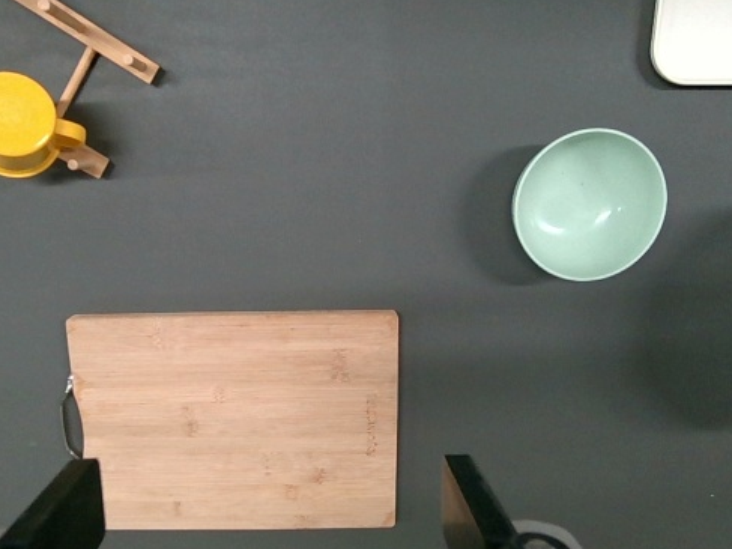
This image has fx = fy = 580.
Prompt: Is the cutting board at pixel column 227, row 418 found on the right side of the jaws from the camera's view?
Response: no

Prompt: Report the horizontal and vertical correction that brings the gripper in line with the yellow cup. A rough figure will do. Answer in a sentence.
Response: The move is 22 centimeters left and 15 centimeters up.

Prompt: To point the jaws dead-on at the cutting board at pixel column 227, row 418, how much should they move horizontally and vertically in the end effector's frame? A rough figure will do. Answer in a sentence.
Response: Aligning the claw with the cutting board at pixel column 227, row 418 in the gripper's frame takes 8 centimeters left and 12 centimeters down.

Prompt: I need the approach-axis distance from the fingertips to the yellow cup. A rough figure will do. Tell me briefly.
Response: Close to 30 centimeters.

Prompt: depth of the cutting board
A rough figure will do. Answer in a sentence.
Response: It's roughly 59 centimeters from the lens.

